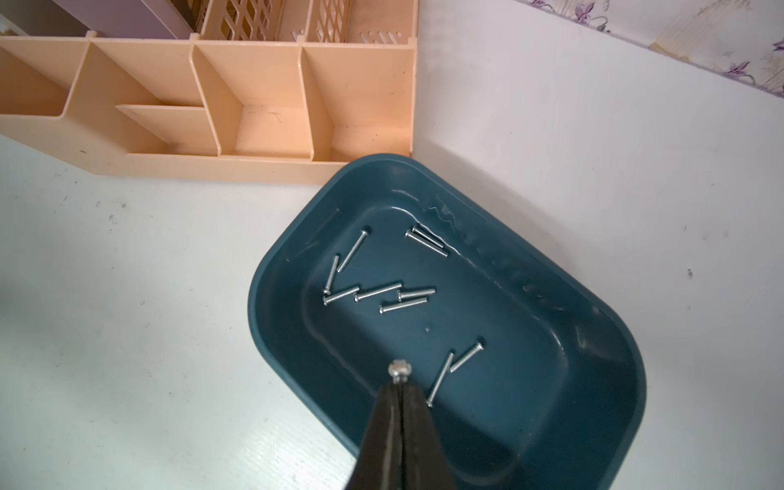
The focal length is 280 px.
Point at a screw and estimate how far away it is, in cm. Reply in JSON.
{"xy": [477, 348], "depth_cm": 23.2}
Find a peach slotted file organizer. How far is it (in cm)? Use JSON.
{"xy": [281, 94], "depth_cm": 24.5}
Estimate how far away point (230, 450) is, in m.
0.225
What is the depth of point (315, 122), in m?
0.228
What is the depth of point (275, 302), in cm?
21.5
